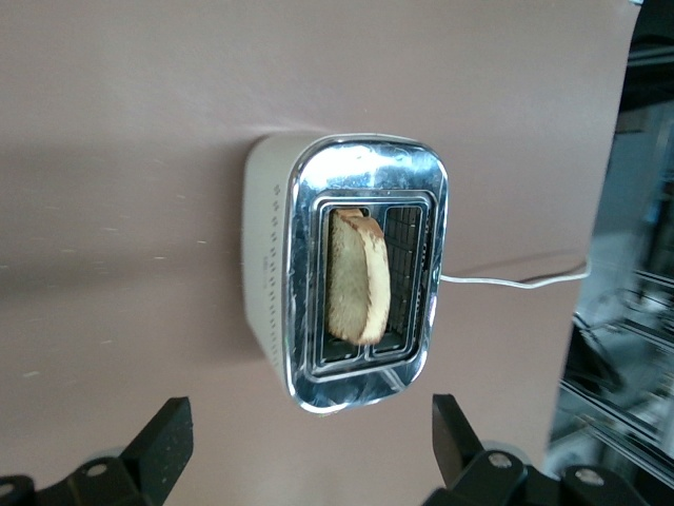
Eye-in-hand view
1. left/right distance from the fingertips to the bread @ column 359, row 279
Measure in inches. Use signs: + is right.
1.1
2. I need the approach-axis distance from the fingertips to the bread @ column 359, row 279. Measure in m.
0.143
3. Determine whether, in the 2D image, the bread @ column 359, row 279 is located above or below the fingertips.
above
